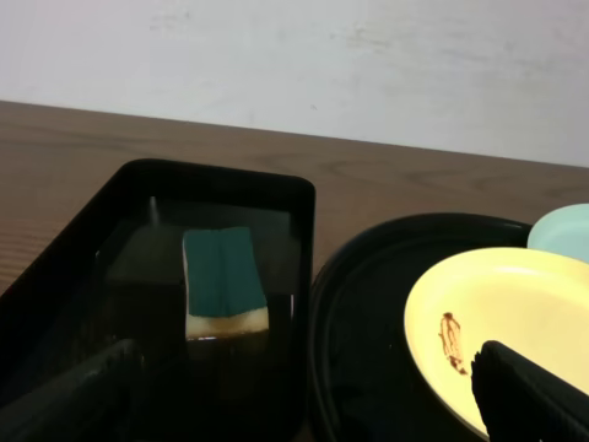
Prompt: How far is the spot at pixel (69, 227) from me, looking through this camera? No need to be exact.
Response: 31 centimetres.

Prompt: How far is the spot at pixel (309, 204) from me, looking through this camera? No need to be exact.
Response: 38 centimetres.

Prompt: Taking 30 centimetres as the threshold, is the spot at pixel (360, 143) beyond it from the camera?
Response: Yes.

